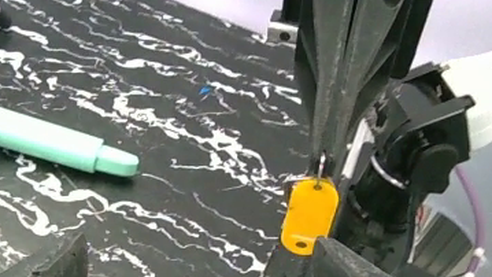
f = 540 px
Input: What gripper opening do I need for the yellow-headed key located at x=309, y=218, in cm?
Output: 2.2 cm wide.
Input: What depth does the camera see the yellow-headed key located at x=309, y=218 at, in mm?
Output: 256 mm.
